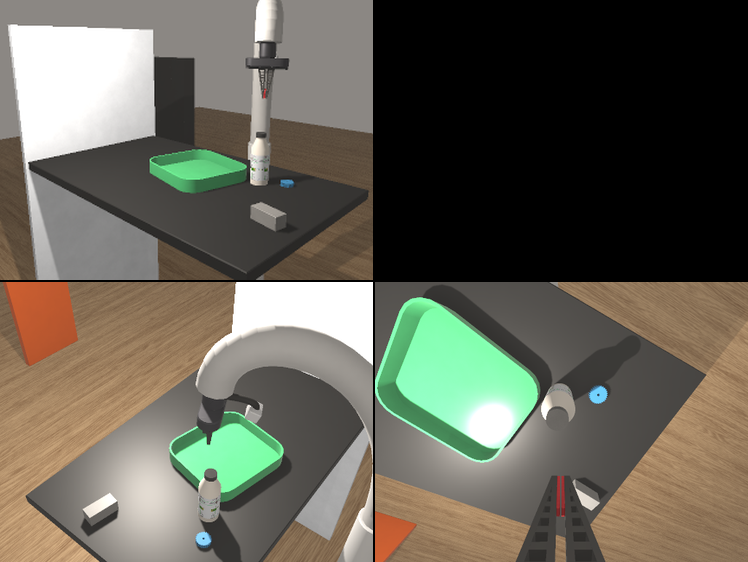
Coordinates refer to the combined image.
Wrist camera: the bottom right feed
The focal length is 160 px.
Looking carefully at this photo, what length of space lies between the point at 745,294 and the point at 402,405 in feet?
5.472

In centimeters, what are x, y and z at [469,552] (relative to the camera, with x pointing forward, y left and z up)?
(177.0, 100.2, -142.5)

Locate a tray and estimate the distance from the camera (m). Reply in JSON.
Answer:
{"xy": [453, 381], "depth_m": 0.341}

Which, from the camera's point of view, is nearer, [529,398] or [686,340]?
[529,398]

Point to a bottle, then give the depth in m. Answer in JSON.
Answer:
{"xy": [557, 413], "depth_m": 0.206}

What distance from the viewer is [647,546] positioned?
1.708 metres

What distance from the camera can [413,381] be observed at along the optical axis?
0.342m

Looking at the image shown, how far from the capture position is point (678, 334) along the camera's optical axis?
3.292 feet

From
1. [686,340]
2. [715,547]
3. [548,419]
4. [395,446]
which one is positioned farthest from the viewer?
[715,547]

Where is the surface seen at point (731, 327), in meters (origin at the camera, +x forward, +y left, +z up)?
(0.987, -1.039, 0.576)

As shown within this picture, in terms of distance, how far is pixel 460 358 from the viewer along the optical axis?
32.5cm

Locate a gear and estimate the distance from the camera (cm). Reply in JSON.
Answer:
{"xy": [596, 392], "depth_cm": 33.8}

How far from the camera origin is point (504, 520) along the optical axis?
159.0 cm

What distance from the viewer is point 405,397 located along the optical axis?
13.96 inches

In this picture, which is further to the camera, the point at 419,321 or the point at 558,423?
the point at 419,321

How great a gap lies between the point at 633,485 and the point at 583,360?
4.665 ft

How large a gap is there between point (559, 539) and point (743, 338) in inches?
86.60

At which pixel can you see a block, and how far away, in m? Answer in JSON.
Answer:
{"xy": [586, 495], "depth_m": 0.408}

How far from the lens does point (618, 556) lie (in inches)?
69.79

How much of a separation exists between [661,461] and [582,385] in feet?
4.346

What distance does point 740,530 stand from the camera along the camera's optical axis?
5.281ft
